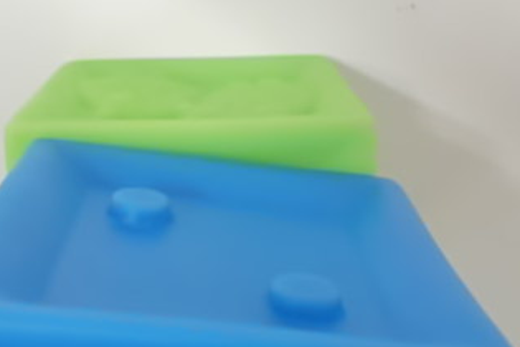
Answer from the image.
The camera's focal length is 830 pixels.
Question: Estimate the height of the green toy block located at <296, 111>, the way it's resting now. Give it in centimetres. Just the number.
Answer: 5.1

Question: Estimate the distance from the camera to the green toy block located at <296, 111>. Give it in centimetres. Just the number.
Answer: 12.7

